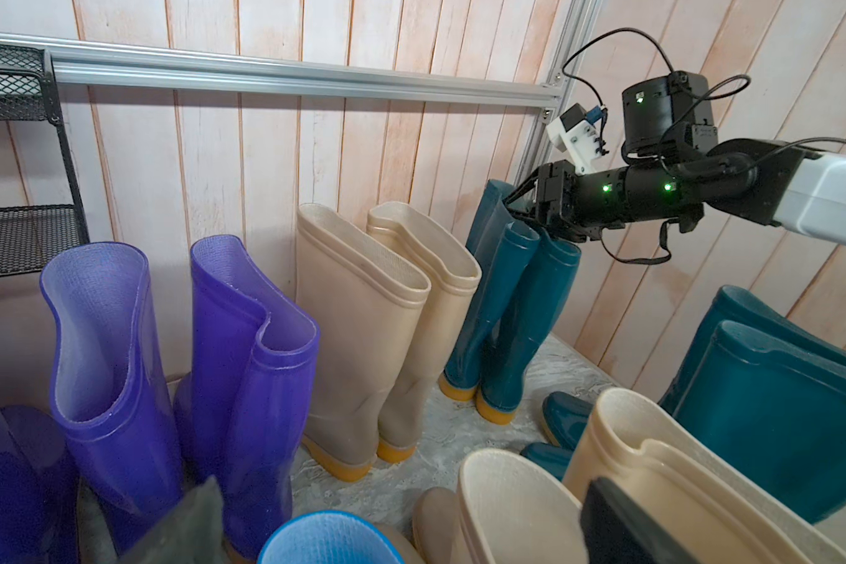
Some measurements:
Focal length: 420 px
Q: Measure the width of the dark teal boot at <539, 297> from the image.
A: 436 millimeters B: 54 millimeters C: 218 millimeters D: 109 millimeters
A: B
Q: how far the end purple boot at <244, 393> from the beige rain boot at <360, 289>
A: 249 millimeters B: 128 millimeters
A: B
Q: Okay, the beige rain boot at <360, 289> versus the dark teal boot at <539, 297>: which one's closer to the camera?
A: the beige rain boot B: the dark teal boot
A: A
